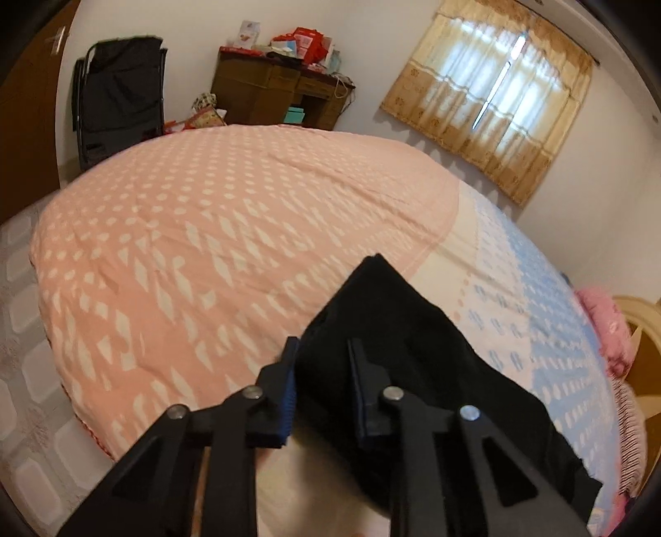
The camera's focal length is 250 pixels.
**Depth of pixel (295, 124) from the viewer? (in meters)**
1.740 meters

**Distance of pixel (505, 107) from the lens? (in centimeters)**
127.0 centimeters

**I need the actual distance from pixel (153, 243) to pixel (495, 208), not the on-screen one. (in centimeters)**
143.7 centimeters

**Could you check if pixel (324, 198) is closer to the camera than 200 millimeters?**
no

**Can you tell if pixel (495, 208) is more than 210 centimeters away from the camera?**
no

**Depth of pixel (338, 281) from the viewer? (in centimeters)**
18.2 centimeters

